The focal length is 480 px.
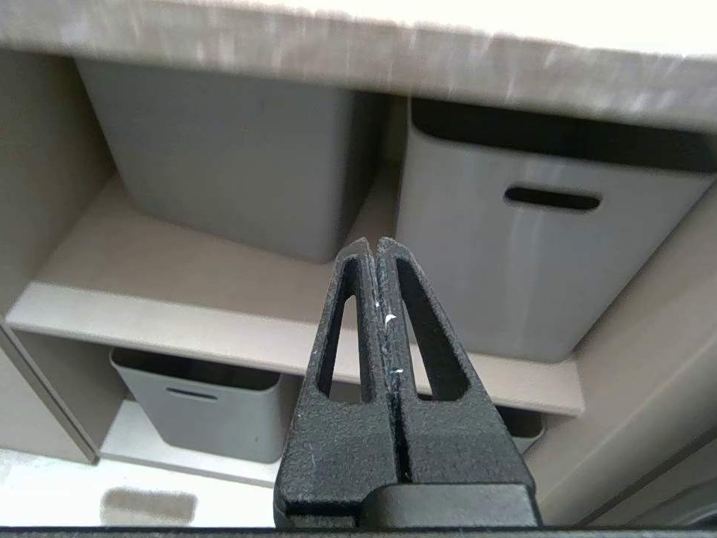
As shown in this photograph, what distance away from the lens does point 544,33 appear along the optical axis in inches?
9.60

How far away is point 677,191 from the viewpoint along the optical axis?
415 millimetres

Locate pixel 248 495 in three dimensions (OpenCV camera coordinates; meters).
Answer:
(-0.208, 0.424, 0.900)

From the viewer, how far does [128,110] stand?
58.1 centimetres

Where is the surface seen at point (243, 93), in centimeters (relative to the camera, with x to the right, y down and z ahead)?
(-12.4, -18.9, 51.6)

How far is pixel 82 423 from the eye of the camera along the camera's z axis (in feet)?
2.677

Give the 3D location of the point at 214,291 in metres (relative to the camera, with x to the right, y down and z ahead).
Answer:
(-0.198, 0.031, 0.659)

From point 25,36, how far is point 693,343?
555 millimetres

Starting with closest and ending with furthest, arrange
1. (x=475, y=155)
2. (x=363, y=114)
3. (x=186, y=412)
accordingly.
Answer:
(x=475, y=155)
(x=363, y=114)
(x=186, y=412)

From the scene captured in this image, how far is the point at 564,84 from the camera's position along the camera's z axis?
26.0 cm

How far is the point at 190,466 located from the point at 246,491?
114 mm

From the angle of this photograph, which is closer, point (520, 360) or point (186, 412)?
point (520, 360)

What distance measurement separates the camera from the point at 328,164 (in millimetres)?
568

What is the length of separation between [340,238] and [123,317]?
31.0 cm

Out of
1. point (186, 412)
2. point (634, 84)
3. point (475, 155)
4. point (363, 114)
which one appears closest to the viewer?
point (634, 84)

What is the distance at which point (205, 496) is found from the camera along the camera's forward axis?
890mm

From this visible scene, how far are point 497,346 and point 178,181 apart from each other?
0.473 metres

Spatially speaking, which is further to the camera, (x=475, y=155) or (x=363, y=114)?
(x=363, y=114)

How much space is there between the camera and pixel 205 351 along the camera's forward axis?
595 mm

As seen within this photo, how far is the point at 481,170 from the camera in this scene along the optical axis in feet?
1.343

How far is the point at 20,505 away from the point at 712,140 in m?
1.141

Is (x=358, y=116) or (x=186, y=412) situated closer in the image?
(x=358, y=116)

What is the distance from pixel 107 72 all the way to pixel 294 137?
0.759ft
